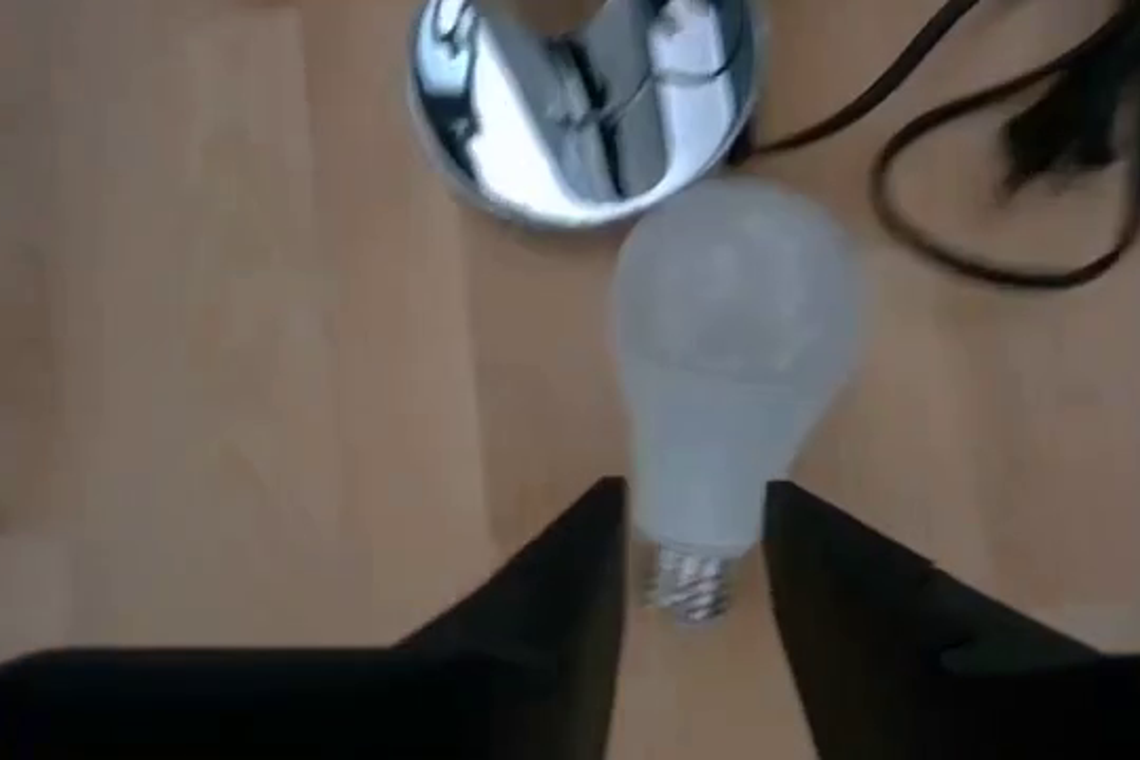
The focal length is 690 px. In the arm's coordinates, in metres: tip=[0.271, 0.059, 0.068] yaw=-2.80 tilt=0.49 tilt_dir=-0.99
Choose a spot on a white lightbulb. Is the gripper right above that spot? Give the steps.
White lightbulb: at (735, 362)
Going straight down, the gripper lands at: (703, 488)
Error right in the picture ≈ 0.008 m
Error up in the picture ≈ 0.030 m
Picture right, in the arm's axes = (cos(yaw), sin(yaw)) = (cos(-2.80), sin(-2.80)) = (-0.942, -0.335)
Picture up, in the arm's axes = (-sin(yaw), cos(yaw)) = (0.335, -0.942)
Move = error right × picture right + error up × picture up = 0.008 × (-0.942, -0.335) + 0.030 × (0.335, -0.942) = (0.003, -0.031) m
Target = tip + move = (0.271, 0.059) + (0.003, -0.031) = (0.274, 0.028) m
Length of the move = √(0.003² + (-0.031)²) = 0.031 m
Lined up (within 0.02 m)? 0.031 ≥ 0.02, so no
